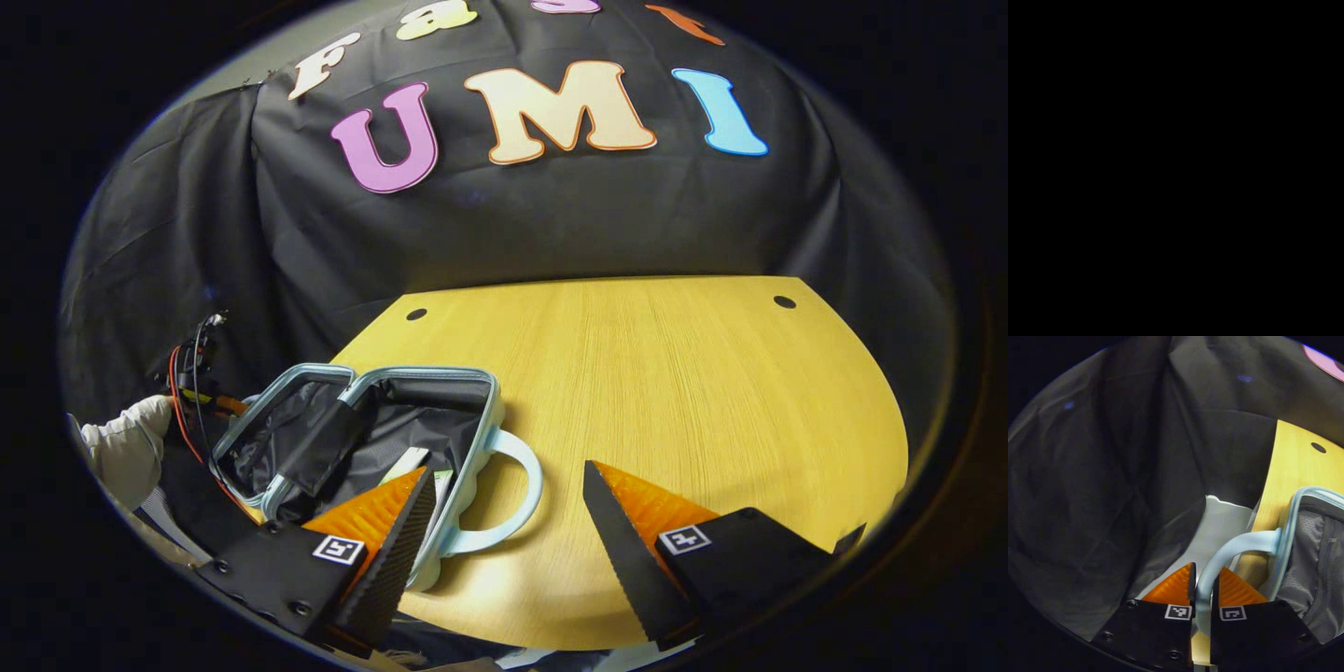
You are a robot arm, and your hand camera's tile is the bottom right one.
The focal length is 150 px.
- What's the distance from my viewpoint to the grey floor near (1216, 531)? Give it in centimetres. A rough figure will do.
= 79
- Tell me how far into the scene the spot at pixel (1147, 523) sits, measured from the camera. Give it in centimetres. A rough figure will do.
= 68
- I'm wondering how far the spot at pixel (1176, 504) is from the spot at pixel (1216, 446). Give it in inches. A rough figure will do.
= 14
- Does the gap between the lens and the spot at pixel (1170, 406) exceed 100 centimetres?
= no
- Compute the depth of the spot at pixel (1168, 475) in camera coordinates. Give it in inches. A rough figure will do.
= 25
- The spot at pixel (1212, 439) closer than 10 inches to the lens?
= no
